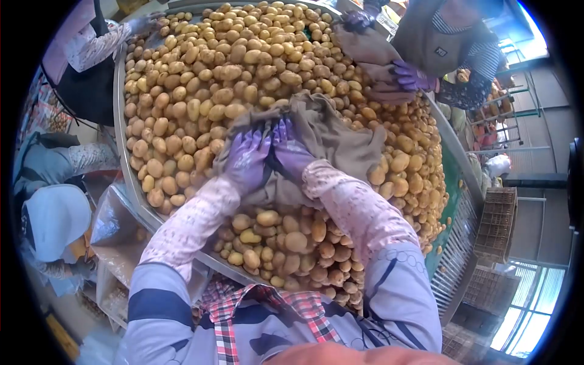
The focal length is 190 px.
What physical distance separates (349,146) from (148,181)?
49.3 centimetres

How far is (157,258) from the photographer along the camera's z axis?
0.650ft

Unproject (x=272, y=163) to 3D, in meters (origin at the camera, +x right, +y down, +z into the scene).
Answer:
(-0.057, -0.051, 0.419)

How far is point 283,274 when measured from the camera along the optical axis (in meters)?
0.437

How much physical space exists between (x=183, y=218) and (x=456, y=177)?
1165mm

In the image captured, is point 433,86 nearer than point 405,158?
No

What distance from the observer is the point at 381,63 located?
478 millimetres

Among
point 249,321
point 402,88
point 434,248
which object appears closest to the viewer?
point 249,321

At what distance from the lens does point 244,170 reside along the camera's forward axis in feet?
1.219

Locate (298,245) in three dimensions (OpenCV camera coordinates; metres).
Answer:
(0.002, 0.131, 0.401)

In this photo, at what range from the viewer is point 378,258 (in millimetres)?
229

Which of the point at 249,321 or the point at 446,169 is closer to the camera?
the point at 249,321

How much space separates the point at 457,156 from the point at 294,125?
945 millimetres

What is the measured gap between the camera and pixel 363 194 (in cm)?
30.9

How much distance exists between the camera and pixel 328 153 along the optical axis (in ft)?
1.395

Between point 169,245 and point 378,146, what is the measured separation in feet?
1.512

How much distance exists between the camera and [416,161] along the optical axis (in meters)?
0.418

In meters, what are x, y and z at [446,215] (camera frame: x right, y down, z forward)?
(0.801, 0.160, 0.767)

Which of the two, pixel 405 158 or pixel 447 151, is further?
pixel 447 151

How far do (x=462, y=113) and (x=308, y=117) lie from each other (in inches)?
99.59

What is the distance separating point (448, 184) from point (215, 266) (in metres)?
1.113

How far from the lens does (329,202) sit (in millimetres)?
350

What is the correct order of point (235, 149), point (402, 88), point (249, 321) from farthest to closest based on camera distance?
point (402, 88)
point (235, 149)
point (249, 321)
